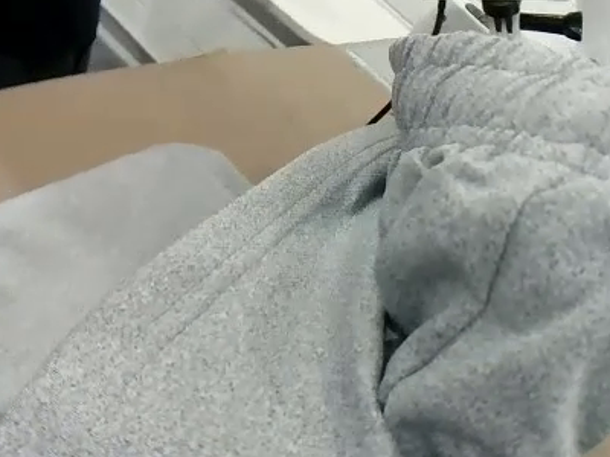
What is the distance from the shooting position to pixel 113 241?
27.4 centimetres

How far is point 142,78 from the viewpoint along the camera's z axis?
1.288 feet

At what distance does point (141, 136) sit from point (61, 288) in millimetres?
141

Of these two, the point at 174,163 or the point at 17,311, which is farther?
the point at 174,163

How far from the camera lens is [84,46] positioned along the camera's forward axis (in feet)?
1.579

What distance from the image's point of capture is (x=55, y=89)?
0.325 metres

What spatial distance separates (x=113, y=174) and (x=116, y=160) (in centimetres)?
1.2

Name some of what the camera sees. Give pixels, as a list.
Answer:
- waistband [572, 118]

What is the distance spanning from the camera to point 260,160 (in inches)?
16.26

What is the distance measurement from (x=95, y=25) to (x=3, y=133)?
250mm

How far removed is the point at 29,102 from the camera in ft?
0.994

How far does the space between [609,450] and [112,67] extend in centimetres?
181.9

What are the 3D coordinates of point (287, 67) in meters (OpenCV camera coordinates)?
(-0.019, -0.170, 0.567)

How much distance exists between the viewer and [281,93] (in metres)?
0.515

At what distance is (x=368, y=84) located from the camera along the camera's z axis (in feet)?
2.244

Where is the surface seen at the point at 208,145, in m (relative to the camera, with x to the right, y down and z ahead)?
(-0.069, -0.059, 0.387)
